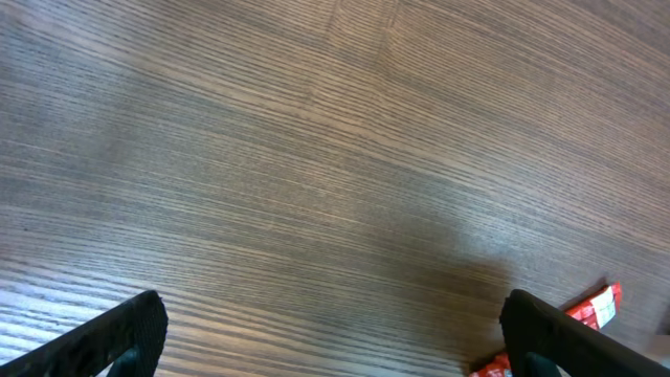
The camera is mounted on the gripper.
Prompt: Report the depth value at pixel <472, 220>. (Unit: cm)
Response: 25.3cm.

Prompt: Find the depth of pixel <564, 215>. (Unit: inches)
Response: 10.7in.

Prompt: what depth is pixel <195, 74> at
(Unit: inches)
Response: 7.9in.

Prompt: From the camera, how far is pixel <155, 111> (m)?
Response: 0.198m.

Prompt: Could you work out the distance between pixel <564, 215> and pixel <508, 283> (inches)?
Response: 2.8in.

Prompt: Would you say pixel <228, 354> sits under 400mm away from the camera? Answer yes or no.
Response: Yes.

